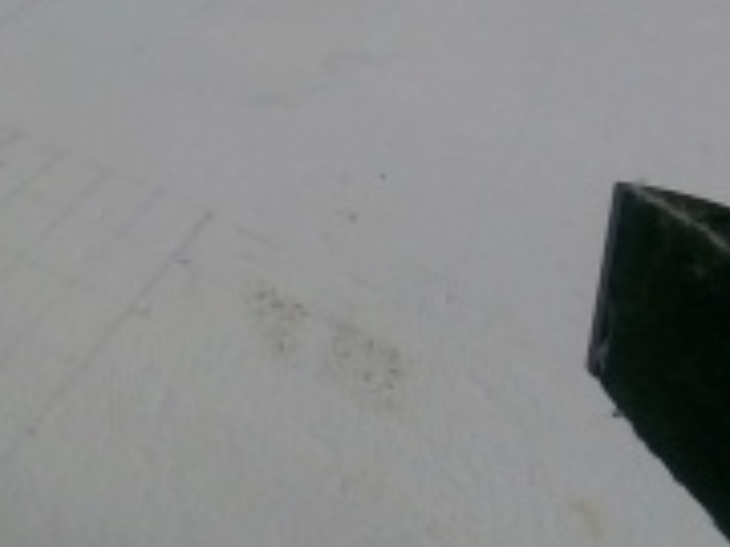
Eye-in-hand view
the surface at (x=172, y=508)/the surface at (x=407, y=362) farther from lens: The surface at (x=407, y=362).
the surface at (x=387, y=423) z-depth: 9.1 inches.
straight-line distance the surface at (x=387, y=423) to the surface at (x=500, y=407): 1.2 inches.
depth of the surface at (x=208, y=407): 8.8 inches.
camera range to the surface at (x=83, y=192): 10.7 inches.
